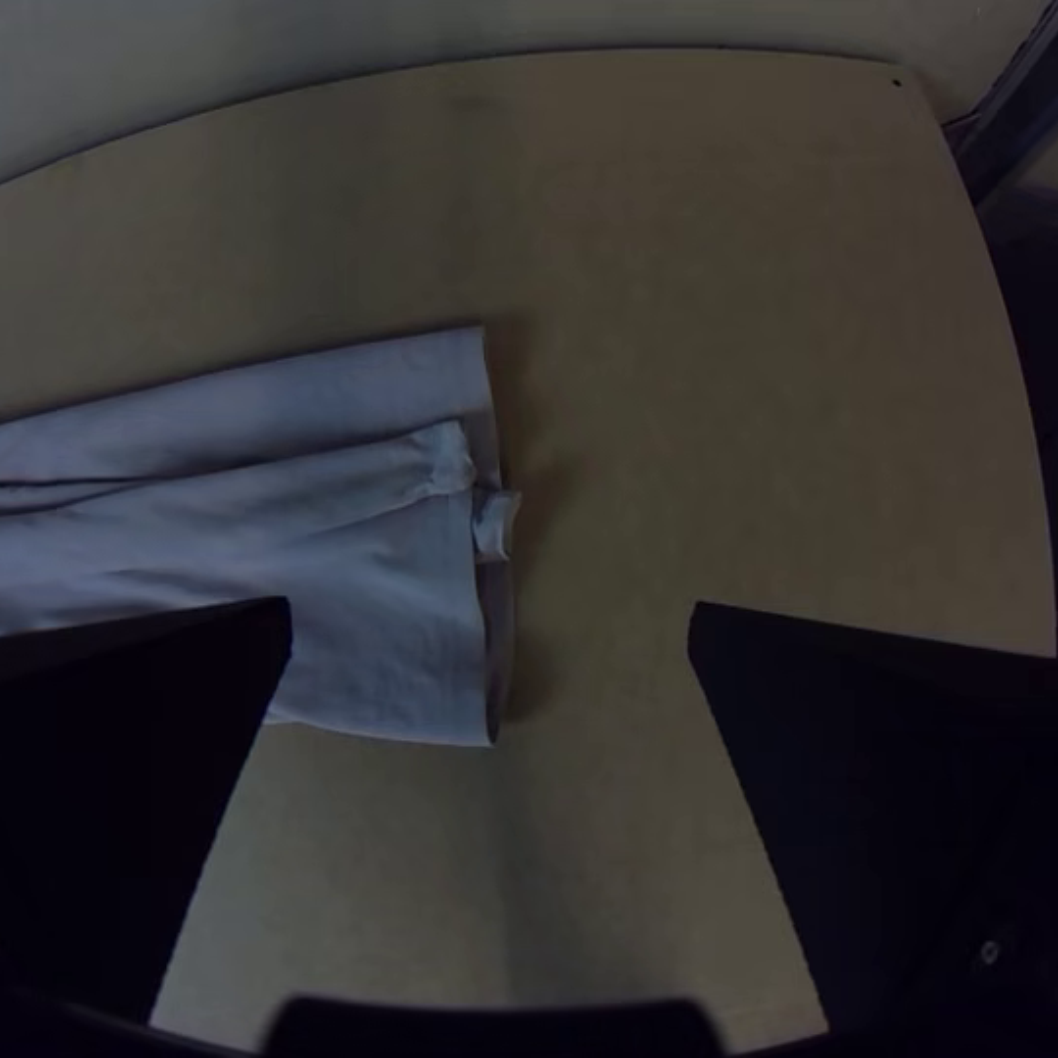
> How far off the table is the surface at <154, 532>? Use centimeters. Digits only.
1.9
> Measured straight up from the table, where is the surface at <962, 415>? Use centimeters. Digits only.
0.0
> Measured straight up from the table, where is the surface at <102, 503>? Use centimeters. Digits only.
2.2
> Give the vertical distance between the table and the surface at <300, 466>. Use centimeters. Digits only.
1.9
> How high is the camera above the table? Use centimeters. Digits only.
31.8
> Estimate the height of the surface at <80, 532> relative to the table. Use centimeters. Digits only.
2.1
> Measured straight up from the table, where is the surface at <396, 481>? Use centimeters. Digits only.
1.8
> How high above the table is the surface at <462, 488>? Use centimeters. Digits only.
1.7
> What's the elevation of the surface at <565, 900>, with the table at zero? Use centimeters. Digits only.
0.0
